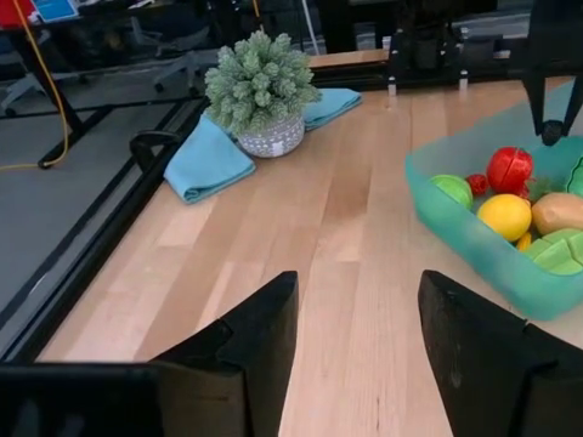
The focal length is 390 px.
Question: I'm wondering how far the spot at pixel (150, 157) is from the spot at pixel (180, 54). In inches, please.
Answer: approx. 113.9 in

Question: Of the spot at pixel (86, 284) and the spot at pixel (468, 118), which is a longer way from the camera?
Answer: the spot at pixel (468, 118)

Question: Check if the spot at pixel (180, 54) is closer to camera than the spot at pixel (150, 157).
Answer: no

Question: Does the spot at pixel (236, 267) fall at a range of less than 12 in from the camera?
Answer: no

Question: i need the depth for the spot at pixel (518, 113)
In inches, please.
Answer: approx. 15.8 in

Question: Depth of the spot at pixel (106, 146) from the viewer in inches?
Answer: approx. 101.8 in

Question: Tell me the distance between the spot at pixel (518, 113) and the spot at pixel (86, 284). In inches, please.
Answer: approx. 19.4 in

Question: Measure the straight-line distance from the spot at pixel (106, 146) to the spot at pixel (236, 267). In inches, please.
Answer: approx. 98.4 in

